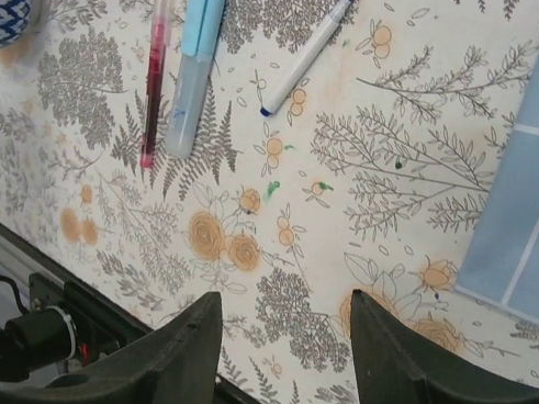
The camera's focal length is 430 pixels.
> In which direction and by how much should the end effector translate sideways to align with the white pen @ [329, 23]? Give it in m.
0.023 meters to the right
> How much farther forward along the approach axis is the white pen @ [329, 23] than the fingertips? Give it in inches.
approx. 6.7 inches
